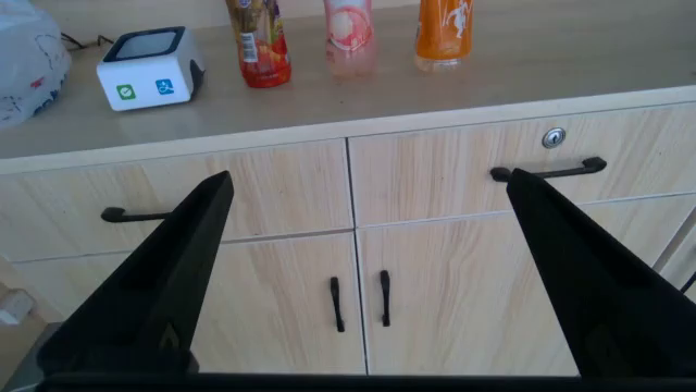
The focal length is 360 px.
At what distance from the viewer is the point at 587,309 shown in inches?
3.22

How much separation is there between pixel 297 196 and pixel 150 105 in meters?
0.189

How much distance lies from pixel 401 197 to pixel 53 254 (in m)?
0.397

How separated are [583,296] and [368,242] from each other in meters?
0.353

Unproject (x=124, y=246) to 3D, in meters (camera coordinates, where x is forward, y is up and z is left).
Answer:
(0.394, -0.055, 0.249)

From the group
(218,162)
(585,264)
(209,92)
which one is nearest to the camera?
(585,264)

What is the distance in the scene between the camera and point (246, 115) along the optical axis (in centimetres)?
35.3

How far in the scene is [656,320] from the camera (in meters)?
0.068

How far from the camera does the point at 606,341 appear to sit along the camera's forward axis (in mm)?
76

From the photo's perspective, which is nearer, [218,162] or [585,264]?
[585,264]

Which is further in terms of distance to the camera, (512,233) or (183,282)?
(512,233)

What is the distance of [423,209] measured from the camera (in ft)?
1.338

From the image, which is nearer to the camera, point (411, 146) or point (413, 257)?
point (411, 146)

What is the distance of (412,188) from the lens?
0.384 m

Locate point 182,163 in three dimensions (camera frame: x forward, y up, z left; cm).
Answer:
(32.4, 3.1, 15.1)

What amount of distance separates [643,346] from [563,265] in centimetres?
2.7

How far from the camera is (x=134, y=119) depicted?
370 millimetres

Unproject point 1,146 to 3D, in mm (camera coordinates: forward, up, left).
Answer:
(341, 50, 335)

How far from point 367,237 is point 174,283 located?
1.171 feet

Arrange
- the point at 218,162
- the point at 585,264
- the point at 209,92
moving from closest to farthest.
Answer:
the point at 585,264
the point at 218,162
the point at 209,92

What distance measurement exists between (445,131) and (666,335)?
289mm

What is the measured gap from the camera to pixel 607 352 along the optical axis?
0.076 metres

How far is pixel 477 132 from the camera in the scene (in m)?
0.343
